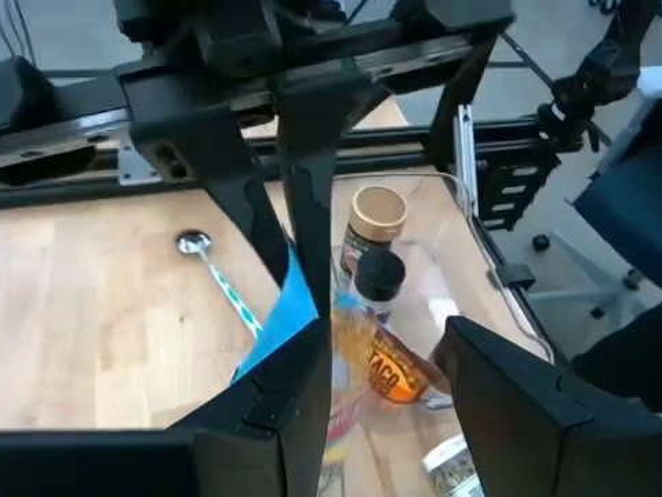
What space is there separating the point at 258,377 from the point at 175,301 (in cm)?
43.7

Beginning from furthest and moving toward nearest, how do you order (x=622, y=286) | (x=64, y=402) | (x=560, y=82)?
(x=622, y=286) → (x=560, y=82) → (x=64, y=402)

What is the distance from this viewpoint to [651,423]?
57 mm

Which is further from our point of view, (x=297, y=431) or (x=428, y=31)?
(x=428, y=31)

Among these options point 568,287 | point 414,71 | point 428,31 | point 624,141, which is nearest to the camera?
point 428,31

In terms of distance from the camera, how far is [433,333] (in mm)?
495

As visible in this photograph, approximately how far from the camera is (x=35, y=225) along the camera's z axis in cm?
52.2

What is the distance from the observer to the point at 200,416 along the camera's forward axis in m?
0.063

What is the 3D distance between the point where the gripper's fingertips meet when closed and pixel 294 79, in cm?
8.1

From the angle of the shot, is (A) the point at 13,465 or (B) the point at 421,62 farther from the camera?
(B) the point at 421,62

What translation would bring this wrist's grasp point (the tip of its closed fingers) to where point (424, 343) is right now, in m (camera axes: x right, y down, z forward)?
(0.089, 0.083, 0.377)

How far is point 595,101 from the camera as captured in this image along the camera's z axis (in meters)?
0.664

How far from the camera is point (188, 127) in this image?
12.9 cm

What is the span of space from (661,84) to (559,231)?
0.825 metres

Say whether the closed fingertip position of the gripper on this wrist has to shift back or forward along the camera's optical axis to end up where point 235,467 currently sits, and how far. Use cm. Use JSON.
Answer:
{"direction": "back", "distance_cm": 6.7}

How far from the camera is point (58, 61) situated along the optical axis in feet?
7.133

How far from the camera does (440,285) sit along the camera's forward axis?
1.767ft

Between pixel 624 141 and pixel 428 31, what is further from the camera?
pixel 624 141

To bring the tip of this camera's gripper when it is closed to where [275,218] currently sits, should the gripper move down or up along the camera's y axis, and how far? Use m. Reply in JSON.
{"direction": "up", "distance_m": 0.030}

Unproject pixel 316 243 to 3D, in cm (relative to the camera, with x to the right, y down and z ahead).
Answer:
(-0.5, -0.1, 14.5)

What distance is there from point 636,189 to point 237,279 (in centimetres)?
114.4

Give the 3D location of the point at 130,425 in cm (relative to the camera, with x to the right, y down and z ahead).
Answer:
(-17.8, 15.7, 39.8)

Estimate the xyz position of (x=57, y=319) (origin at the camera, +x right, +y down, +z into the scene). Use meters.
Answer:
(-0.275, 0.072, 0.453)

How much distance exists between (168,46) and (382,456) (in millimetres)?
384

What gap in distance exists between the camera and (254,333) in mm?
463

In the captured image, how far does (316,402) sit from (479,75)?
577 millimetres

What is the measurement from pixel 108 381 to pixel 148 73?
1.220 ft
